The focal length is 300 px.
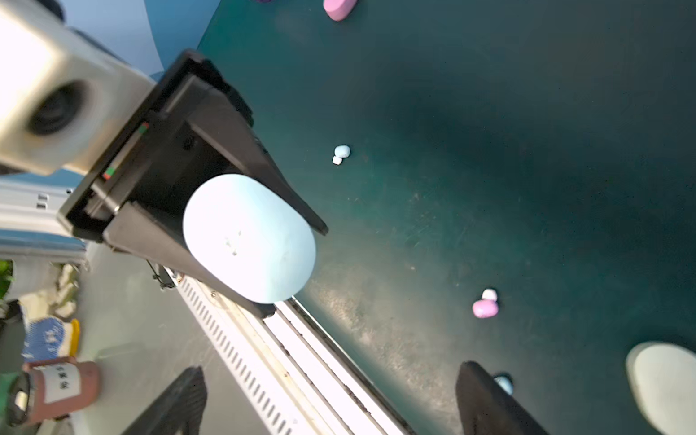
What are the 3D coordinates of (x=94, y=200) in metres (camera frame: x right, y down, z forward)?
(-0.116, -0.007, 0.126)

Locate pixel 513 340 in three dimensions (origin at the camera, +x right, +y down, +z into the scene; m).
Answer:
(0.152, 0.106, 0.301)

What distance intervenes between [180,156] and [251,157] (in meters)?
0.04

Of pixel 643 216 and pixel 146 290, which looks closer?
pixel 643 216

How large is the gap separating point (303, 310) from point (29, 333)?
71.1 centimetres

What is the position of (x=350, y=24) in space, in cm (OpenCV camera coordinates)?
(0.1, -27.2, 45.7)

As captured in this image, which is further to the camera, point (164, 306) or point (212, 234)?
point (164, 306)

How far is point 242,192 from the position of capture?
4.65 inches

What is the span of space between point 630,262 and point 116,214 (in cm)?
37.2

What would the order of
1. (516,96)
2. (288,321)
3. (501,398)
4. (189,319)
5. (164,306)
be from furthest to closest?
1. (164,306)
2. (189,319)
3. (288,321)
4. (516,96)
5. (501,398)

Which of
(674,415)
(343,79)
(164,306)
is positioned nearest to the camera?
(674,415)

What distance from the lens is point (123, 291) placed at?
1.916 ft

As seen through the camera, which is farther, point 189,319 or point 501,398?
point 189,319

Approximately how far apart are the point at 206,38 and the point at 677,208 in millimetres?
765

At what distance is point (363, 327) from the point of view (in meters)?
0.36

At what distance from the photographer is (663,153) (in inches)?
11.13

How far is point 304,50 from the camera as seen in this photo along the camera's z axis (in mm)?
490

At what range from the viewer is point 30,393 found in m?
0.46

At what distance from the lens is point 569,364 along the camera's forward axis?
281mm

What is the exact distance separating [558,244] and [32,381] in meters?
0.79

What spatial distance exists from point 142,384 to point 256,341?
10.92 inches

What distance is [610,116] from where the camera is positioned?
0.993 ft

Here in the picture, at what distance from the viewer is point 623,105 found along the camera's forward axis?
30.0 centimetres
